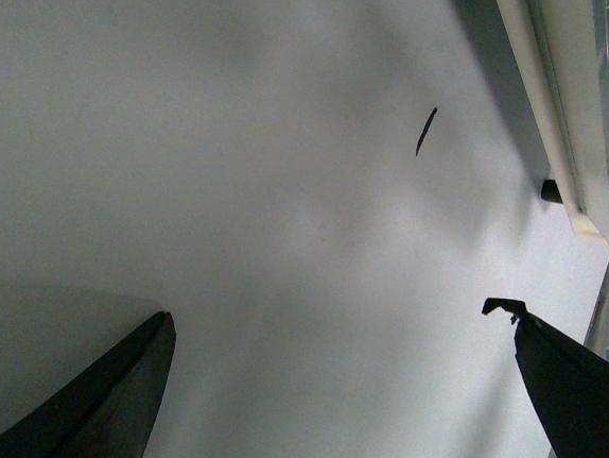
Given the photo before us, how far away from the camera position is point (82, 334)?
0.289ft

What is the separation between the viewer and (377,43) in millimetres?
139

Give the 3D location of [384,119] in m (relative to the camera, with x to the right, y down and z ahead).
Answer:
(0.028, -0.039, 0.150)

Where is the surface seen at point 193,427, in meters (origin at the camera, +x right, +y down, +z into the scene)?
(-0.029, 0.052, 0.110)

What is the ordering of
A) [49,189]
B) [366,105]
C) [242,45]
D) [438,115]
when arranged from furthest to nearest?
[438,115] → [366,105] → [242,45] → [49,189]

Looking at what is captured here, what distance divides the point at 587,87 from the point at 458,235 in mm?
85

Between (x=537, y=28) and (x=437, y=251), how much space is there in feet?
0.33

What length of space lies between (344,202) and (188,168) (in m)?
0.06

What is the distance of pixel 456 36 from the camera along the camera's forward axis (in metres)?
0.18

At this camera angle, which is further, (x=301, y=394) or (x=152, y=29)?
(x=301, y=394)

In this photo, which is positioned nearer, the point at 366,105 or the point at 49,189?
the point at 49,189

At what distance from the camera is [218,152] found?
0.10 meters

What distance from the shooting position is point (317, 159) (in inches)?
5.08

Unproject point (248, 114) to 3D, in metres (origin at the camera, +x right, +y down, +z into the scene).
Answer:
(-0.014, -0.029, 0.107)

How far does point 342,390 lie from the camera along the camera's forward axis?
164mm

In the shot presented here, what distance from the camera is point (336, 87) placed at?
129mm

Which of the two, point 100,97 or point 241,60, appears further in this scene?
point 241,60

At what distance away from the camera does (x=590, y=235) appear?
0.30 m

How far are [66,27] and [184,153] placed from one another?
0.03 m

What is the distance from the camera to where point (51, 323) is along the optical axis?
0.274ft

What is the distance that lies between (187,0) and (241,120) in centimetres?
2.9

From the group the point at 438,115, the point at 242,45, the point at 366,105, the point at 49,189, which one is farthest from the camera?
the point at 438,115
